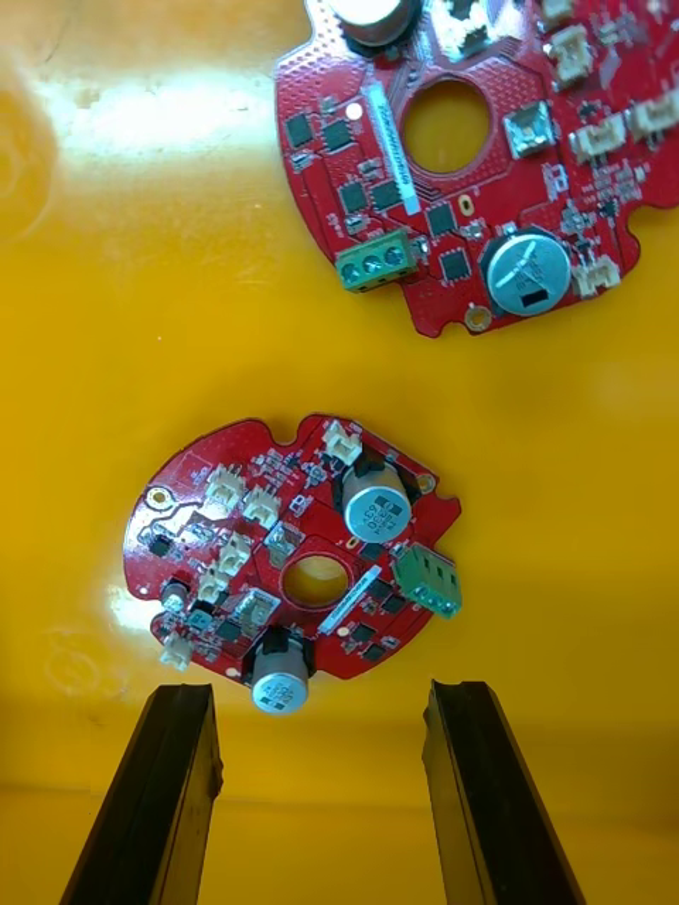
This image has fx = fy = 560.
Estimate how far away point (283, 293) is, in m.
0.141
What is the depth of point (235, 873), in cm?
18.4
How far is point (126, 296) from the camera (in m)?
0.144
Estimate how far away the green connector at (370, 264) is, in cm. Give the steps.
Physical span ≈ 1.7 cm
Opposite edges: (339, 276), (412, 249)
Span in pixels = √((412 − 339)² + (276 − 249)²) = 78 px
Distance from the camera = focal length × physical span ÷ span in pixels = 560 × 1.7 ÷ 78 = 12.2 cm
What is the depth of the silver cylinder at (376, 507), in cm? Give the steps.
Physical span ≈ 1.7 cm
Opposite edges: (372, 471), (381, 542)
Span in pixels = √((381 − 372)² + (542 − 471)²) = 72 px
Distance from the camera = focal length × physical span ÷ span in pixels = 560 × 1.7 ÷ 72 = 13.2 cm
